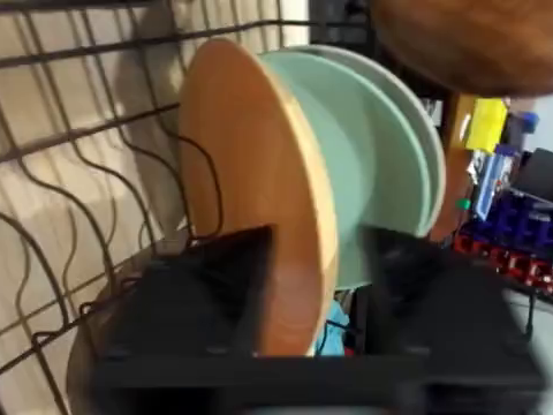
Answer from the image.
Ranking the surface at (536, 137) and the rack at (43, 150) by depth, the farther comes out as the surface at (536, 137).
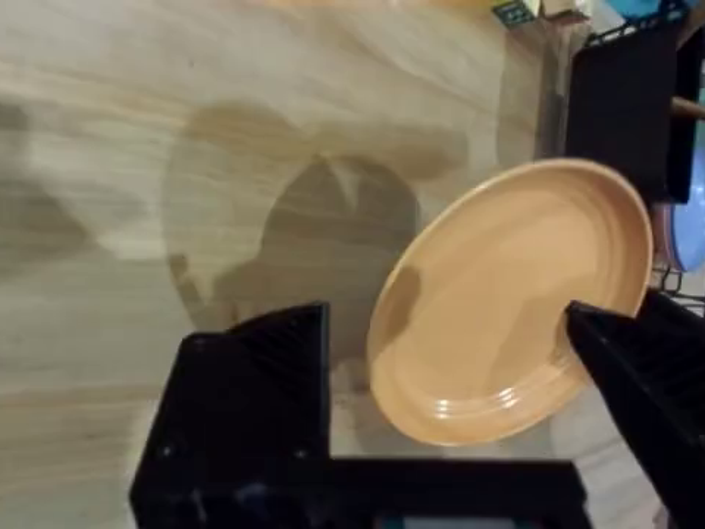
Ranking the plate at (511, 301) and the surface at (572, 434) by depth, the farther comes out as the surface at (572, 434).
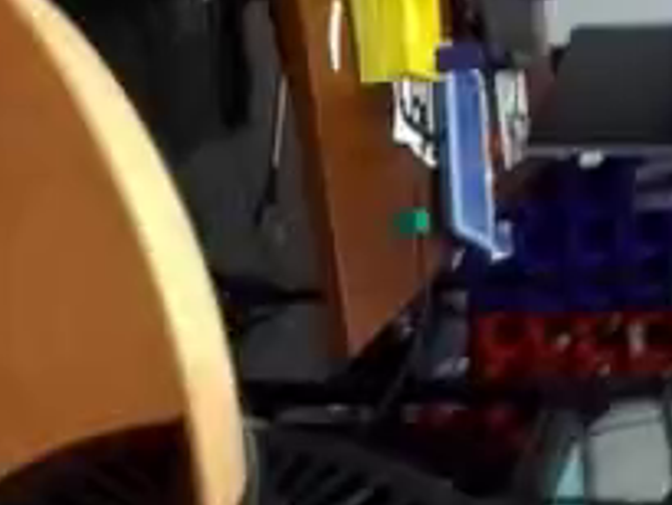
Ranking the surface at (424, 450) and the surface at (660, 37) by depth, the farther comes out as the surface at (660, 37).
